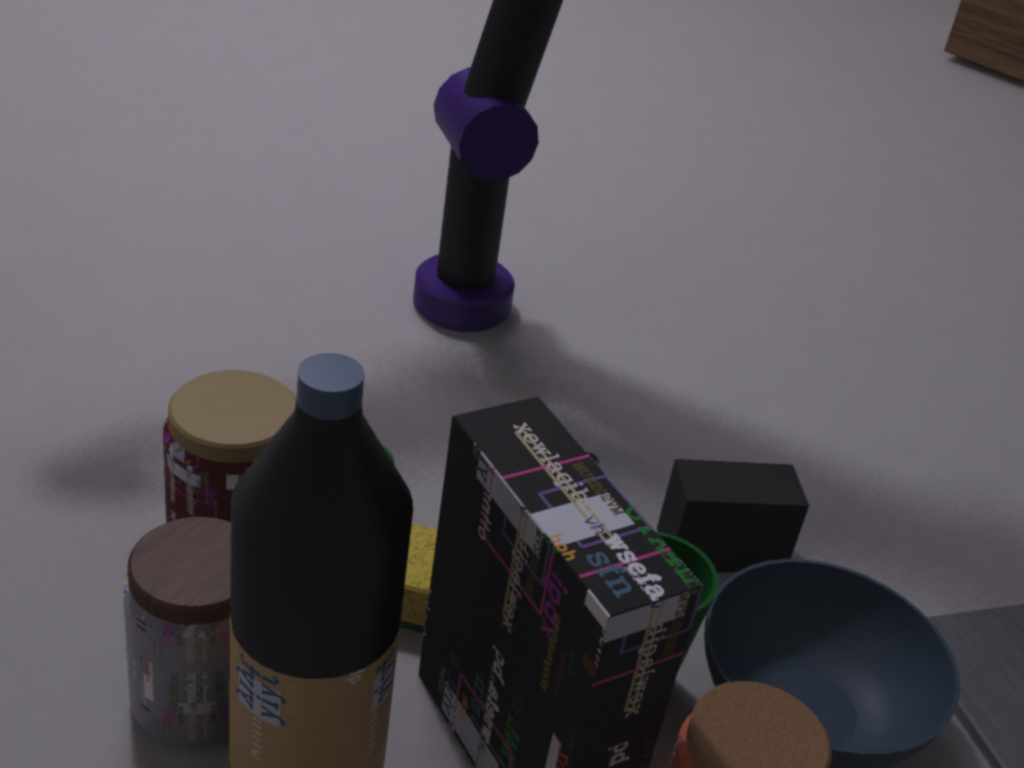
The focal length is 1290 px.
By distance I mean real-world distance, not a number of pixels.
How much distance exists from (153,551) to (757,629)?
414mm

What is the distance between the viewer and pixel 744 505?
93.2cm

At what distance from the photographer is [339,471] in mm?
590

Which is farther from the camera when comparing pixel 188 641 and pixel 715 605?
pixel 715 605

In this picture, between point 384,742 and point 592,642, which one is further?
point 384,742

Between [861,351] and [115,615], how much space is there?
0.741 m

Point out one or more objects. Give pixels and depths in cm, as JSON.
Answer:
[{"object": "bowl", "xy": [837, 655], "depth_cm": 90.1}, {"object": "box", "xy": [548, 601], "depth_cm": 66.6}]

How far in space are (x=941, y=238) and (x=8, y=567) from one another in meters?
1.059

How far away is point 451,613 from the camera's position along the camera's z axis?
2.563 ft

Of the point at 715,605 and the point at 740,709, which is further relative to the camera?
the point at 715,605

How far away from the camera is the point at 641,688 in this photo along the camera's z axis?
2.190 feet

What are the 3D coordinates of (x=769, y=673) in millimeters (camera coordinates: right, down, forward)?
(177, 199, 888)

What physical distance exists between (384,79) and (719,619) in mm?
974

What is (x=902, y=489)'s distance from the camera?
3.550ft

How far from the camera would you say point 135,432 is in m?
1.012

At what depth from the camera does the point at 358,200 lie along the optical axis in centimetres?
136.2

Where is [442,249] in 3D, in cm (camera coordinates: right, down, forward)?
(-6.3, -12.2, 117.1)

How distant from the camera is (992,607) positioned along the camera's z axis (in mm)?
978
